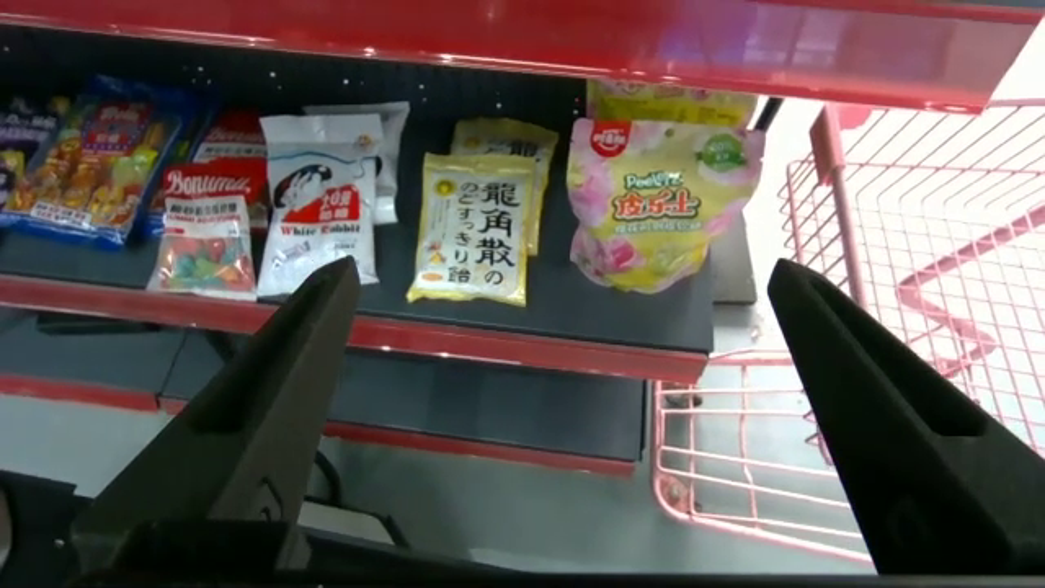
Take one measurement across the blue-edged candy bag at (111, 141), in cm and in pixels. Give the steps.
True size ≈ 22.6 cm
Edge pixels: (57, 236), (145, 83)
Size in the image = √((145 − 57)² + (236 − 83)²) = 177 px
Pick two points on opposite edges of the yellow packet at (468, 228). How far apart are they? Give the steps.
True size ≈ 11.9 cm
Edge pixels: (420, 225), (524, 233)
Size in the image = √((524 − 420)² + (233 − 225)²) = 104 px
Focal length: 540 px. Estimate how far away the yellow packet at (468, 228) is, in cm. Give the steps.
Depth = focal length × true size / size in the image = 540 × 11.9 / 104 = 61.8 cm
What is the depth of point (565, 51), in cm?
22.0
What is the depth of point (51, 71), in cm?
71.4
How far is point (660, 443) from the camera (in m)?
0.914
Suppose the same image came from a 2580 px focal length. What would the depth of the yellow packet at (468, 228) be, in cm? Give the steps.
Depth = focal length × true size / size in the image = 2580 × 11.9 / 104 = 295.2 cm
